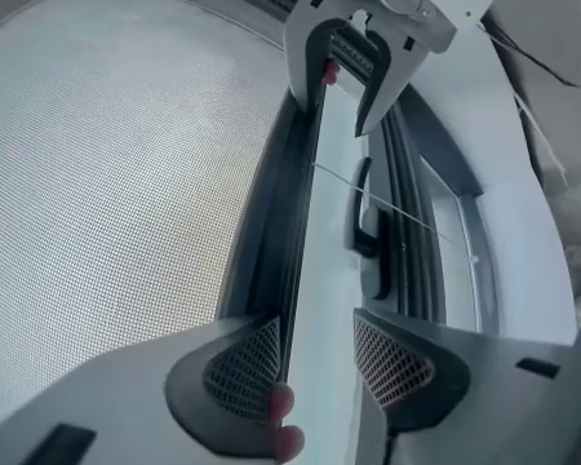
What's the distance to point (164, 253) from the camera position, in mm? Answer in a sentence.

From the lens, point (164, 253) is about 146 millimeters away.

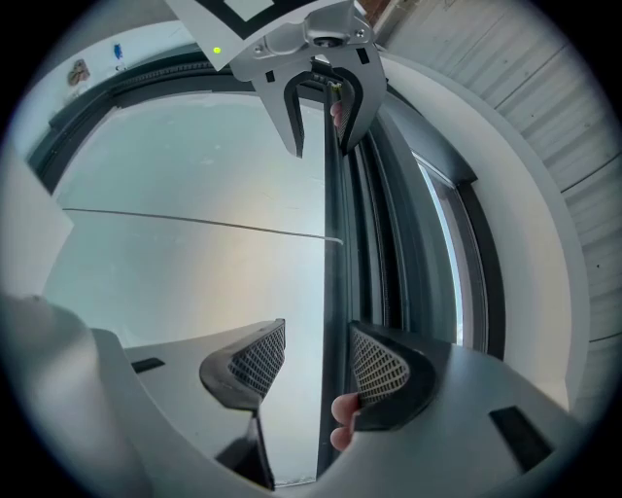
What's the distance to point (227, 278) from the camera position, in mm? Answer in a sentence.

From the lens, point (227, 278) is about 145 millimeters away.

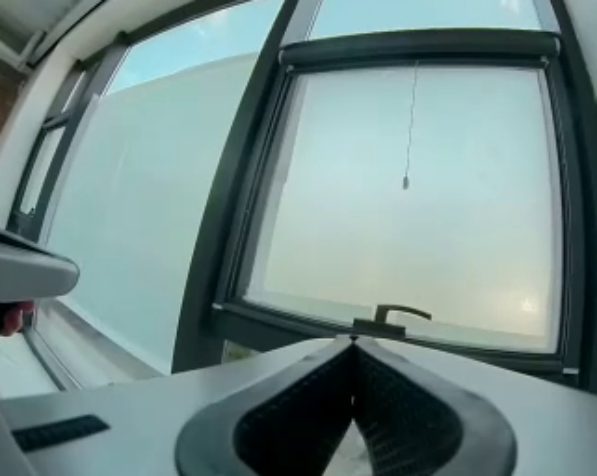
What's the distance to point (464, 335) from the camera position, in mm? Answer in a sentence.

From the lens, point (464, 335) is about 540 millimeters away.

